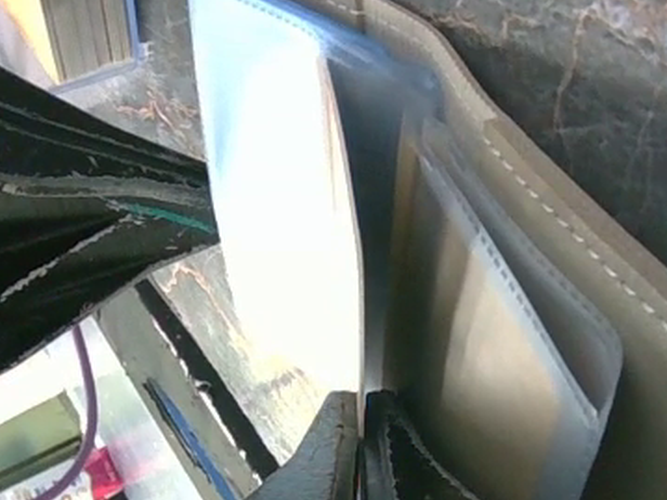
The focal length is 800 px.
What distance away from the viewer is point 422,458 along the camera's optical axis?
10.5cm

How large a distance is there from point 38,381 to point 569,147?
3.261 ft

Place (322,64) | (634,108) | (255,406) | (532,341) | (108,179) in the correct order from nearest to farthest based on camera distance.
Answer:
(634,108) → (532,341) → (322,64) → (108,179) → (255,406)

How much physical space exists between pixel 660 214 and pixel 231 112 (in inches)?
3.81

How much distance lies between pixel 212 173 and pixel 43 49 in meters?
0.08

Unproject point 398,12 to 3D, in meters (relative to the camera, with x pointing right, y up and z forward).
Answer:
(0.010, 0.036, 0.126)

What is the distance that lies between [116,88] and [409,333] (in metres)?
0.17

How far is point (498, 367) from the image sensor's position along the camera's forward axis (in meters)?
0.13

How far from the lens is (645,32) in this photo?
0.298 ft

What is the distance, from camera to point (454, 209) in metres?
0.13

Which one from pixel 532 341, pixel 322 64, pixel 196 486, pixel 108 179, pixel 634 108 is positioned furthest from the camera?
pixel 196 486

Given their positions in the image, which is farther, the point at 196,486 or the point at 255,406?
the point at 196,486

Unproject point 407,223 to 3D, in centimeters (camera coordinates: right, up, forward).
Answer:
(1.4, 0.5, 14.9)

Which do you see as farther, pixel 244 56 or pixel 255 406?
pixel 255 406

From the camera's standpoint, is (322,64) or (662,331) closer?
(662,331)

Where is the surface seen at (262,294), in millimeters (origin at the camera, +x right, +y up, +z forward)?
(-17, -11, 193)

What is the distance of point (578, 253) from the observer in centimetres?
10.8

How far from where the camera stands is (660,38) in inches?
3.52

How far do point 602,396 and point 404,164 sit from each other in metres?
0.05

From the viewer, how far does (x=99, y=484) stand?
81.5 centimetres

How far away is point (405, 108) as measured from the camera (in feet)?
0.44

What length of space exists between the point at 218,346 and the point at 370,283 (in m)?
0.15

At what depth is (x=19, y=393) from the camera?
992 millimetres
